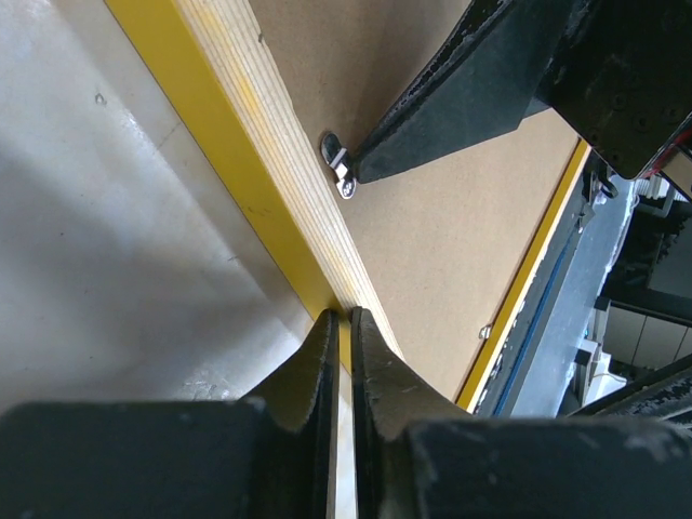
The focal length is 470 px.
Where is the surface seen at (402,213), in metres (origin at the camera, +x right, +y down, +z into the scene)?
(0.022, -0.018, 0.186)

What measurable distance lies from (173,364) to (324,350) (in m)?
0.042

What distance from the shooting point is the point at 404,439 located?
1.31 inches

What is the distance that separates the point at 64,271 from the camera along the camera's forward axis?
9.0 cm

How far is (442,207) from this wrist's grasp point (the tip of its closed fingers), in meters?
0.089

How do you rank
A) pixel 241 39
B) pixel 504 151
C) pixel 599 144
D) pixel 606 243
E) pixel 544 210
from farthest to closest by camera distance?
1. pixel 606 243
2. pixel 544 210
3. pixel 504 151
4. pixel 599 144
5. pixel 241 39

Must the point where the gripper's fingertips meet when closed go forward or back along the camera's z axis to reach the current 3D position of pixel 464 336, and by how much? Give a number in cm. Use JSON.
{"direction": "forward", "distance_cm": 13.2}

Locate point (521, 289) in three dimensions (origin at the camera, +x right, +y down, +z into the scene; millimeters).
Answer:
(126, 21, 334)

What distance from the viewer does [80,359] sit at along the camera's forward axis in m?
0.097

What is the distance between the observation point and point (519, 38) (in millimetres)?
124

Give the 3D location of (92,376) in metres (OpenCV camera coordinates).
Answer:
(-0.055, 0.025, 0.100)

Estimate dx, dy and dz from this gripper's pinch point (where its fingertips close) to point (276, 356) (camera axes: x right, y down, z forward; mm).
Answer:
(-22, 12, 2)

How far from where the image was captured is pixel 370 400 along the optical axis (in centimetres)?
7.7

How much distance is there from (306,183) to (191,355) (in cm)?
5.4

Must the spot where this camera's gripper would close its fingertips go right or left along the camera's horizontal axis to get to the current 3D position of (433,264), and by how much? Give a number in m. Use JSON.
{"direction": "right", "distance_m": 0.041}

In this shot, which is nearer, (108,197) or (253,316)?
(108,197)

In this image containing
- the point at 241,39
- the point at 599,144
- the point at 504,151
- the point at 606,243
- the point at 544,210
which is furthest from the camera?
the point at 606,243

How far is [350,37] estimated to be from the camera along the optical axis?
0.445ft

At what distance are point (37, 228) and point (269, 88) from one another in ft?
0.168

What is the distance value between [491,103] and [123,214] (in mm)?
108

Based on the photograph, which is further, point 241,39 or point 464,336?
point 464,336

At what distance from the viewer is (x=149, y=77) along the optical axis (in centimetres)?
9.4

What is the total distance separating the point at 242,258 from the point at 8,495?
10.0 cm

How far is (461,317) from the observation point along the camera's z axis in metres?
0.268

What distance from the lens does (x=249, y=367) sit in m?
0.142

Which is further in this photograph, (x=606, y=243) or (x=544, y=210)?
(x=606, y=243)
